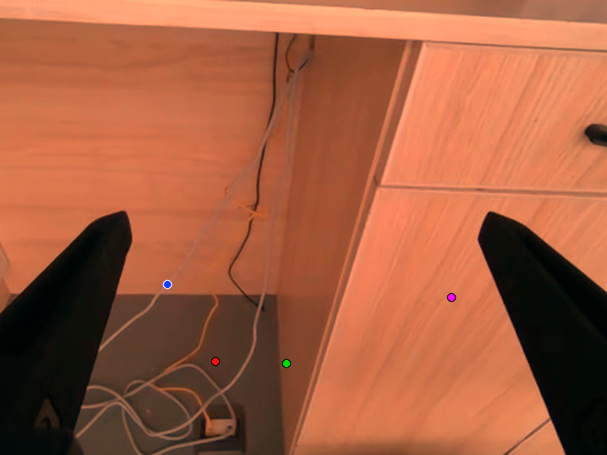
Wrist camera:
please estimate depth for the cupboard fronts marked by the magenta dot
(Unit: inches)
Roughly 20.4 inches
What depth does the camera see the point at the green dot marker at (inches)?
Roughly 38.8 inches
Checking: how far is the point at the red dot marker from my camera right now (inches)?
Roughly 43.8 inches
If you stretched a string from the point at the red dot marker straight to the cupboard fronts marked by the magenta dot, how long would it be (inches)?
Roughly 29.4 inches
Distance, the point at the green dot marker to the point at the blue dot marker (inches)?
Roughly 16.5 inches
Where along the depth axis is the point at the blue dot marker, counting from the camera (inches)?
Roughly 47.7 inches
